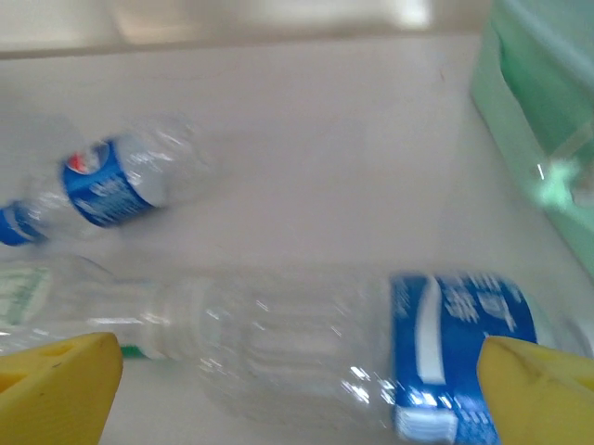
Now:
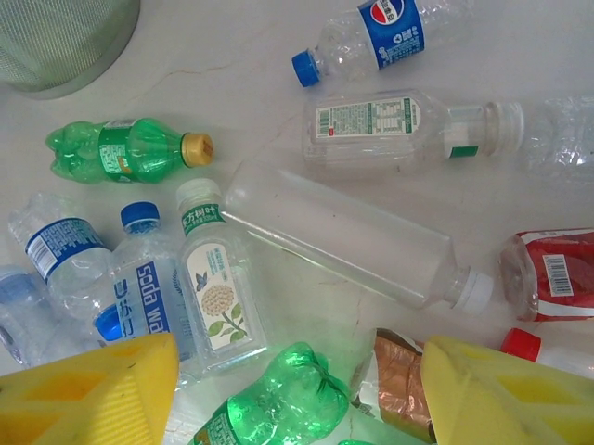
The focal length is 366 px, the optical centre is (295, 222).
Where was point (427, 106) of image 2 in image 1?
[68, 282]
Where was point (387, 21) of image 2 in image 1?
[88, 171]
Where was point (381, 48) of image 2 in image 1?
[81, 201]
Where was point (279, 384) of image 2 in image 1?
out of view
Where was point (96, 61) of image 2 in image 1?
out of view
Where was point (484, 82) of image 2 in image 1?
[228, 247]
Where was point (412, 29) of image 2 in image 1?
[117, 180]
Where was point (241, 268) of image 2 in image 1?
out of view
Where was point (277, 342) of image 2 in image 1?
out of view
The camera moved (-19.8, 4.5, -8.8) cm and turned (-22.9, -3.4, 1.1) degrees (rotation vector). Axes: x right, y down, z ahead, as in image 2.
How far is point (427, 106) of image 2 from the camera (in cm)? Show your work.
Same point in image 1: (68, 282)
Lens distortion: small
Without the rotation = (68, 282) rotated by (22.9, 3.4, -1.1) degrees = (94, 138)
Parallax in x = 94 - 427 = -333 px
Pixels from centre = 94 - 295 = -201 px
Depth = (focal length * move right - pixels from centre * move ahead) / parallax = (366 * (-19.8) - (-201) * (-8.8)) / (-333) = (-7246.8 - 1768.8) / (-333) = -9015.6 / (-333) = 27.1 cm
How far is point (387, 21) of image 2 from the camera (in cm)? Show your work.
Same point in image 1: (88, 171)
Lens distortion: small
Without the rotation = (88, 171) rotated by (22.9, 3.4, -1.1) degrees = (86, 13)
Parallax in x = 86 - 387 = -301 px
Pixels from centre = 86 - 295 = -209 px
Depth = (focal length * move right - pixels from centre * move ahead) / parallax = (366 * (-19.8) - (-209) * (-8.8)) / (-301) = (-7246.8 - 1839.2) / (-301) = -9086 / (-301) = 30.2 cm
